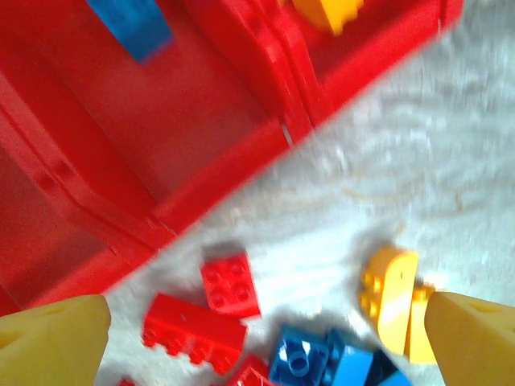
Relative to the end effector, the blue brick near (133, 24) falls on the left.
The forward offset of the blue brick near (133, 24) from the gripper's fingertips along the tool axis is 6 in.
